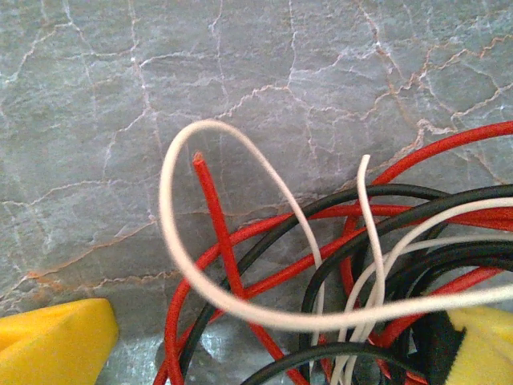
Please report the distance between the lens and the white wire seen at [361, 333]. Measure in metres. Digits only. 0.086
